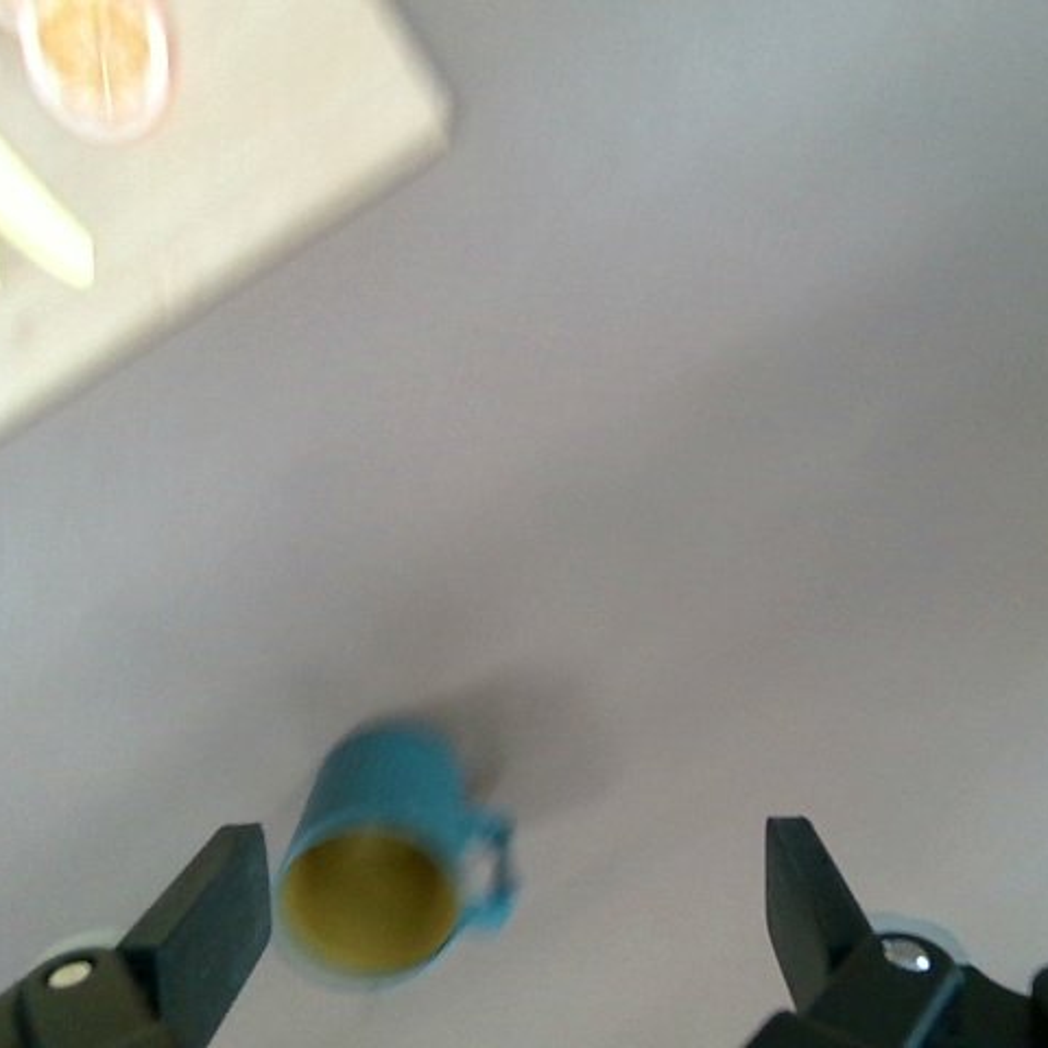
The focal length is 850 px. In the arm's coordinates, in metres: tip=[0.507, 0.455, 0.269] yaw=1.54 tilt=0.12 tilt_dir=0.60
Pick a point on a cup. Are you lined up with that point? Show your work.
Cup: at (407, 856)
Where the gripper would land: (510, 533)
Offset right in the picture ≈ -0.056 m
Offset up in the picture ≈ -0.158 m
Picture right, in the arm's axes = (cos(yaw), sin(yaw)) = (cos(1.54), sin(1.54)) = (0.031, 1.000)
Picture up, in the arm's axes = (-sin(yaw), cos(yaw)) = (-1.000, 0.031)
Move = offset right * picture right + offset up * picture up = -0.056 * (0.031, 1.000) + (-0.158) * (-1.000, 0.031) = (0.156, -0.061) m
Goal = tip + move = (0.507, 0.455) + (0.156, -0.061) = (0.663, 0.394) m
Distance to move = sqrt(0.156^2 + (-0.061)^2) = 0.168 m
Lined up (within 0.02 m)? 0.168 >= 0.02, so no
